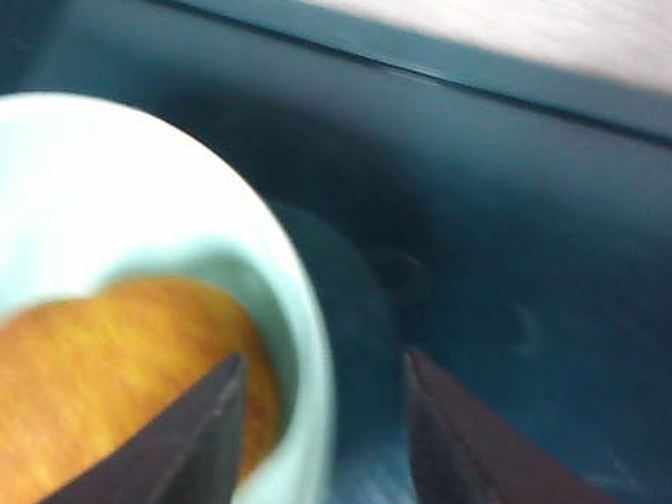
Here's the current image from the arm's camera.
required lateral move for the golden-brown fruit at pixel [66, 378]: left
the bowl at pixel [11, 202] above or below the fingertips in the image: above
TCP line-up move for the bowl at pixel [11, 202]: 0.07 meters left; 0.02 meters up
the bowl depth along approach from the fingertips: 0.04 meters
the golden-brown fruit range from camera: 0.13 meters
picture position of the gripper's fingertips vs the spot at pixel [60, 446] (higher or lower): higher
